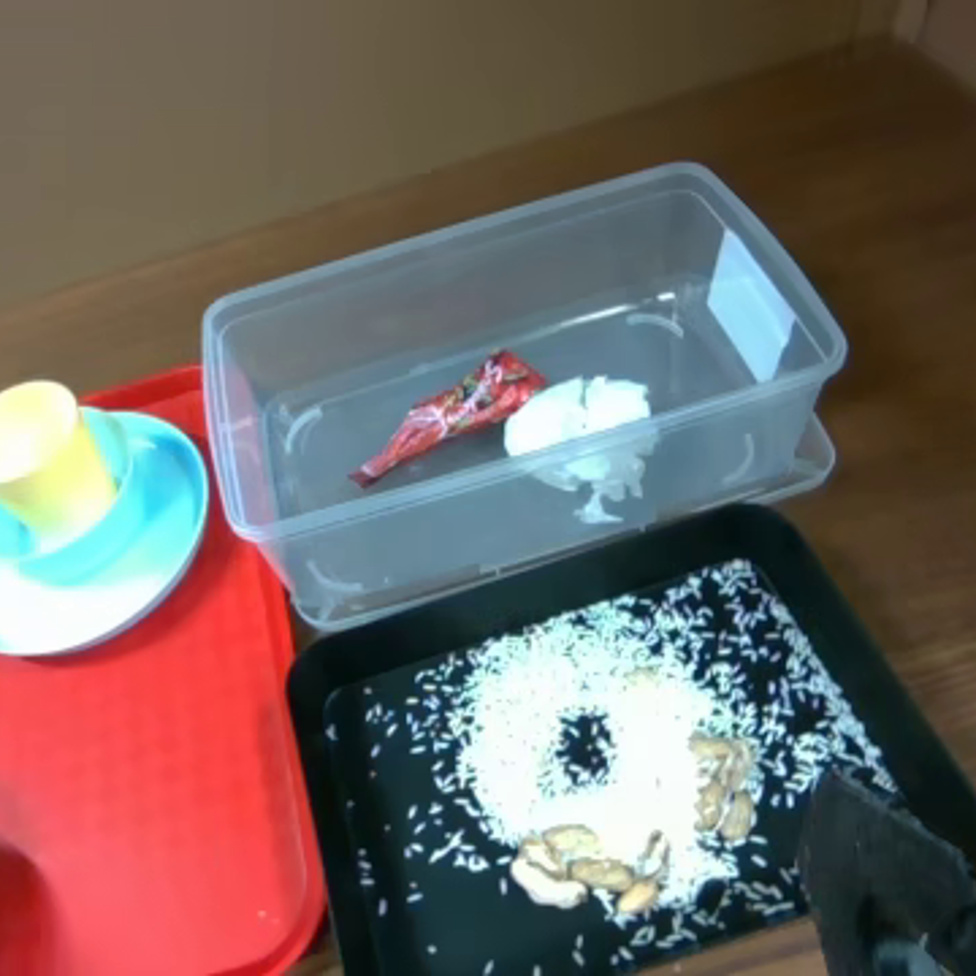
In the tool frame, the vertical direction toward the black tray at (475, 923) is down.
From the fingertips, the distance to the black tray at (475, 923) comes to 34.4 centimetres.
